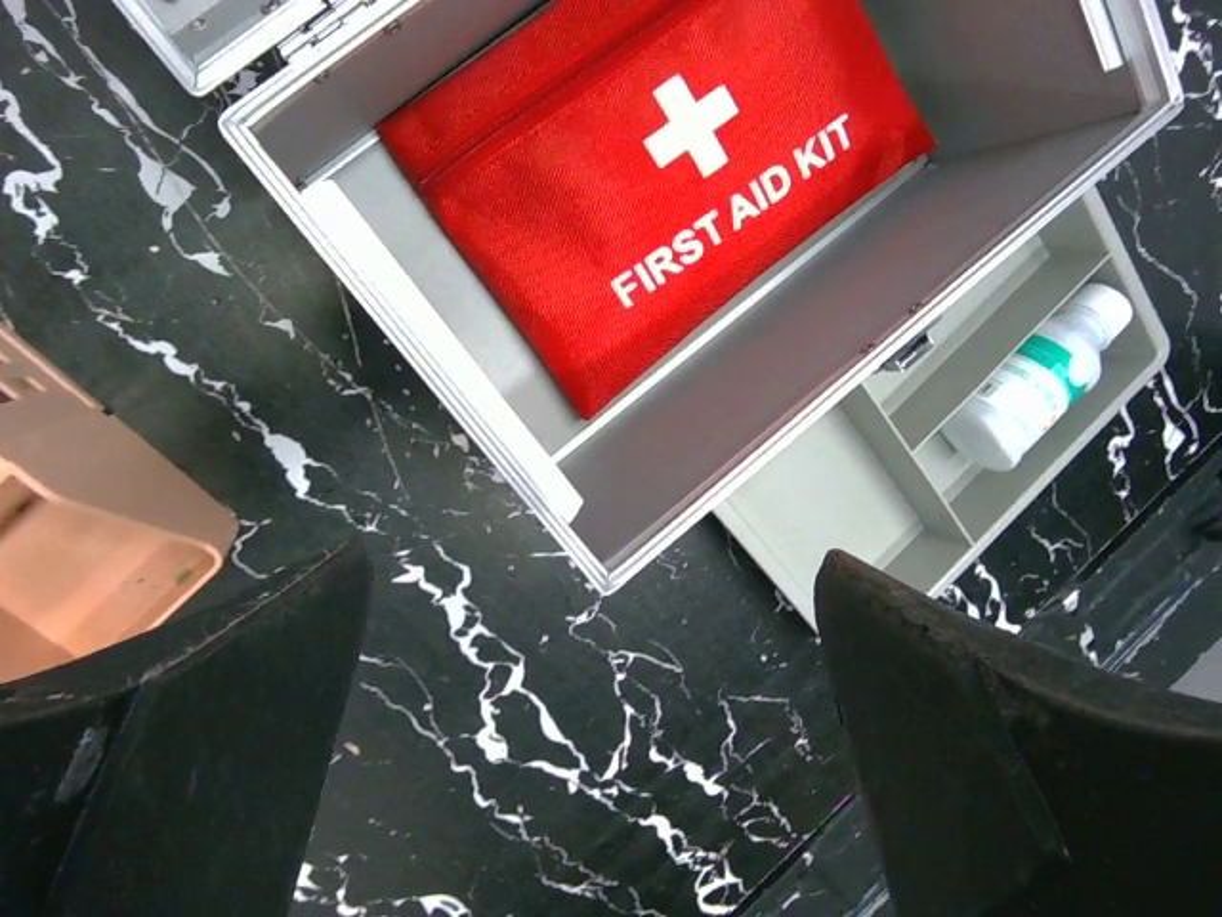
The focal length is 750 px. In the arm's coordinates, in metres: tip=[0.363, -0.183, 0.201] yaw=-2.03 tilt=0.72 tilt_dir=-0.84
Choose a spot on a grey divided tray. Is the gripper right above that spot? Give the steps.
Grey divided tray: pixel (867, 486)
Where the gripper would land: (519, 484)
Offset right in the image ≈ 0.205 m
Offset up in the image ≈ -0.042 m
Image right, in the arm's axes = (cos(yaw), sin(yaw)) = (cos(-2.03), sin(-2.03)) = (-0.443, -0.896)
Image up, in the arm's axes = (-sin(yaw), cos(yaw)) = (0.896, -0.443)
Move = offset right × image right + offset up × image up = 0.205 × (-0.443, -0.896) + (-0.042) × (0.896, -0.443) = (-0.128, -0.165) m
New position = tip + move = (0.363, -0.183) + (-0.128, -0.165) = (0.235, -0.348) m
Length of the move = √((-0.128)² + (-0.165)²) = 0.209 m
Lined up (within 0.02 m)? 0.209 ≥ 0.02, so no
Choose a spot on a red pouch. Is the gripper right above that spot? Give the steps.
Red pouch: pixel (634, 153)
Where the gripper would land: (519, 484)
Offset right in the image ≈ 0.063 m
Offset up in the image ≈ 0.105 m
Image right, in the arm's axes = (cos(yaw), sin(yaw)) = (cos(-2.03), sin(-2.03)) = (-0.443, -0.896)
Image up, in the arm's axes = (-sin(yaw), cos(yaw)) = (0.896, -0.443)
Move = offset right × image right + offset up × image up = 0.063 × (-0.443, -0.896) + 0.105 × (0.896, -0.443) = (0.066, -0.103) m
New position = tip + move = (0.363, -0.183) + (0.066, -0.103) = (0.429, -0.286) m
Length of the move = √(0.066² + (-0.103)²) = 0.122 m
Lined up (within 0.02 m)? 0.122 ≥ 0.02, so no
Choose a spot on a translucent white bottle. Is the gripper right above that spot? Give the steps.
Translucent white bottle: pixel (1054, 367)
Where the gripper would land: (519, 484)
Offset right in the image ≈ 0.269 m
Offset up in the image ≈ 0.022 m
Image right, in the arm's axes = (cos(yaw), sin(yaw)) = (cos(-2.03), sin(-2.03)) = (-0.443, -0.896)
Image up, in the arm's axes = (-sin(yaw), cos(yaw)) = (0.896, -0.443)
Move = offset right × image right + offset up × image up = 0.269 × (-0.443, -0.896) + 0.022 × (0.896, -0.443) = (-0.099, -0.251) m
New position = tip + move = (0.363, -0.183) + (-0.099, -0.251) = (0.264, -0.434) m
Length of the move = √((-0.099)² + (-0.251)²) = 0.270 m
Lined up (within 0.02 m)? 0.270 ≥ 0.02, so no
